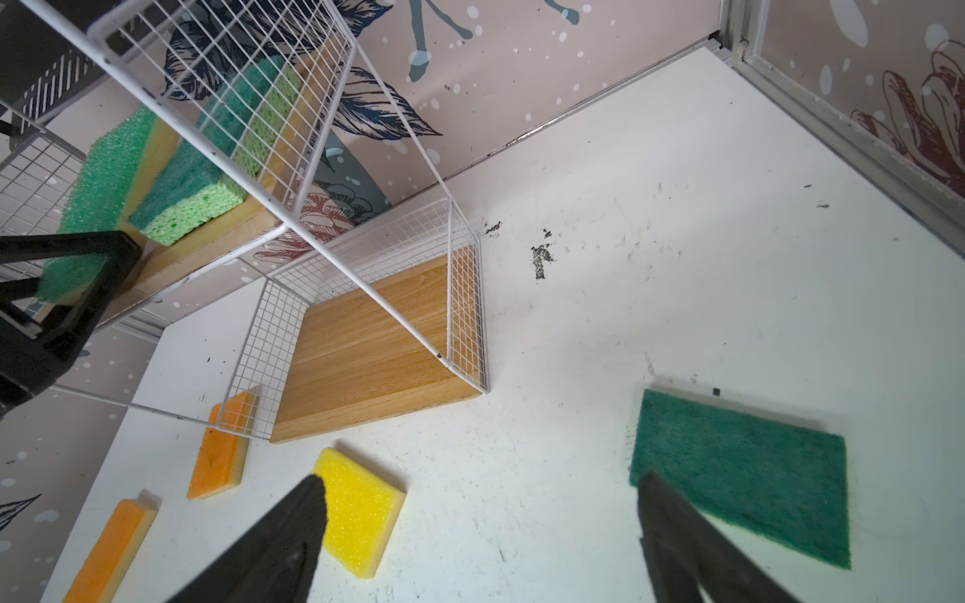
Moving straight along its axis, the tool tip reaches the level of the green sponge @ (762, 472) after 8.2 cm.
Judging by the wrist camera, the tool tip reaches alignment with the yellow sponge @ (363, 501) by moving down.
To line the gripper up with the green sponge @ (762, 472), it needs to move 18.1 cm to the right.
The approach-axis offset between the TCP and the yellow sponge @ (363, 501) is 14.7 cm.
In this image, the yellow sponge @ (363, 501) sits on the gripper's left.
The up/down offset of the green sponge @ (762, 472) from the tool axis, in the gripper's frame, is 10.4 cm down.
